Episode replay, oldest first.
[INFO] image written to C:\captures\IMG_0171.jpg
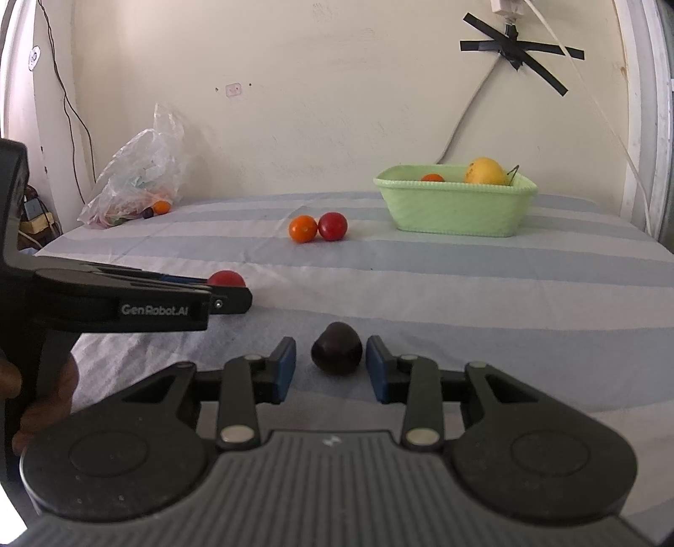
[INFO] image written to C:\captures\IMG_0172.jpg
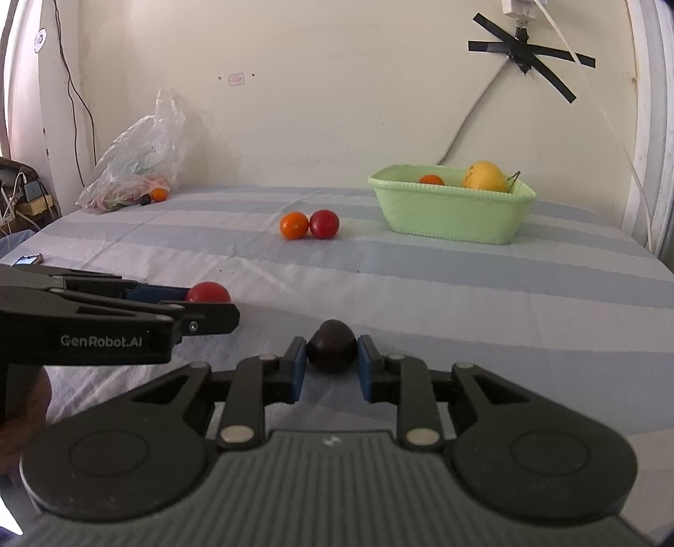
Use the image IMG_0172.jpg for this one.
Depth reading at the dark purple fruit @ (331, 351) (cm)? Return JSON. {"estimate_cm": 13.7}
